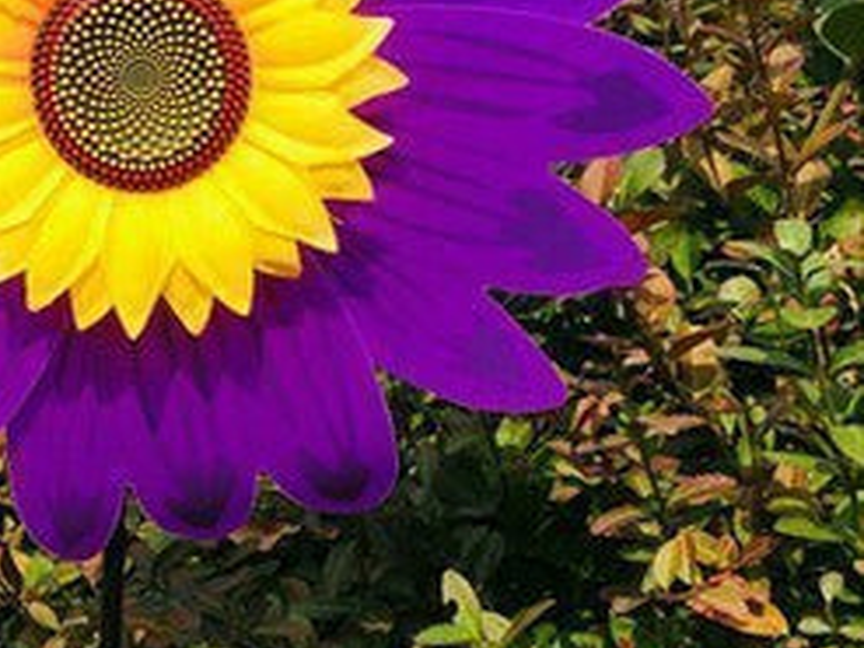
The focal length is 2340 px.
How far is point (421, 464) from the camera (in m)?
1.070
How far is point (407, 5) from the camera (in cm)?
74.6
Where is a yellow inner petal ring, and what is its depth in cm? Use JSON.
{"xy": [138, 71], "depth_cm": 73.7}
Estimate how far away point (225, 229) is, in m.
0.741
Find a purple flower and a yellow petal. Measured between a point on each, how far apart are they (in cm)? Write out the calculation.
Purple flower: pixel (134, 26), depth ≈ 73.4 cm
Yellow petal: pixel (309, 127), depth ≈ 73.2 cm
Difference in the image plane ≈ 6.3 cm
Depth difference = 73.4 − 73.2 = 0.2 cm
Distance = √(difference in the image plane² + depth difference²) = √(6.3² + 0.2²) = 6.3 cm
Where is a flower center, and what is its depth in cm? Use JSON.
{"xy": [141, 78], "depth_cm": 73.7}
